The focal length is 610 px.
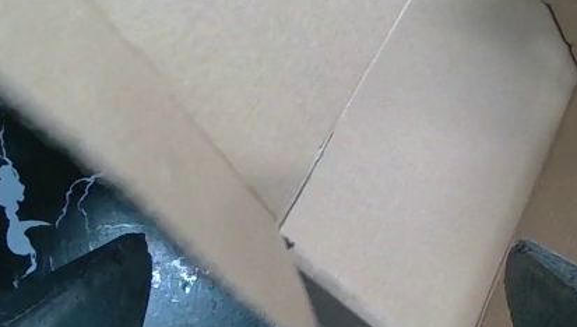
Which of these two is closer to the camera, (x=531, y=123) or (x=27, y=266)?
(x=27, y=266)

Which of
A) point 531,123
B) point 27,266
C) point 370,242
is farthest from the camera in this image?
point 531,123

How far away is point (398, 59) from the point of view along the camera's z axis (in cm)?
29.6

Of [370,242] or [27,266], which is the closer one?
[27,266]

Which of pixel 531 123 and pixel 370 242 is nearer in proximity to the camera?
pixel 370 242

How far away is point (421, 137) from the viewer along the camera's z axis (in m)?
0.306

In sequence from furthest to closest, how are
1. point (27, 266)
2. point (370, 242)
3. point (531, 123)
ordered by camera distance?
point (531, 123) > point (370, 242) > point (27, 266)

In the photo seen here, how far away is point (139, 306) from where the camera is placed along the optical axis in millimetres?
145

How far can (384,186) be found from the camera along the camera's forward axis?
290 mm

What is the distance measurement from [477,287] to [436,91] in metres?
0.112

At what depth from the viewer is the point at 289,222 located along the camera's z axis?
0.257 m

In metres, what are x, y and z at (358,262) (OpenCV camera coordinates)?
(0.033, 0.046, 0.280)

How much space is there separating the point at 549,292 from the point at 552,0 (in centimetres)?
30.3

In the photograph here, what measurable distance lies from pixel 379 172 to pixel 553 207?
0.130m

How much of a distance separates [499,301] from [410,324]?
64 millimetres

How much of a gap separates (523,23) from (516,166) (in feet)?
0.287

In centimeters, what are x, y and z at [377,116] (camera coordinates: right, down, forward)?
(4.3, -2.2, 28.8)

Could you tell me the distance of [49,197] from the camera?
0.664 ft

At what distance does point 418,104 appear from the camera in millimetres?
304

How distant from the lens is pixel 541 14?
0.369 m

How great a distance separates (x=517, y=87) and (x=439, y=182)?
9.0 cm

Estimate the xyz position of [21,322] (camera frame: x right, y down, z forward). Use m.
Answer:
(-0.040, 0.024, 0.093)

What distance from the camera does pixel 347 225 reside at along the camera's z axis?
0.277 meters
